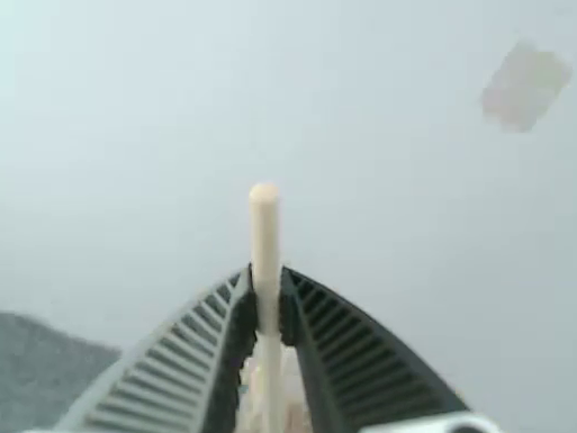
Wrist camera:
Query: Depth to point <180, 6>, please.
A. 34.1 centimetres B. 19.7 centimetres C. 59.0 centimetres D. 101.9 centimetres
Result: A
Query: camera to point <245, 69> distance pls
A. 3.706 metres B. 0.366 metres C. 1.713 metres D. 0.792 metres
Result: B
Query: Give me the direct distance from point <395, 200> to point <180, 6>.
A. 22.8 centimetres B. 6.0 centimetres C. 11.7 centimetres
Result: A
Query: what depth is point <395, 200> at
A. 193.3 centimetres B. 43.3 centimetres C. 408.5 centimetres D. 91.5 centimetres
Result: B
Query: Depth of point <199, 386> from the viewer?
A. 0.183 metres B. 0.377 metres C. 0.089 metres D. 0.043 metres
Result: C
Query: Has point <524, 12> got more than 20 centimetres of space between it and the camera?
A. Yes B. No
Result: A
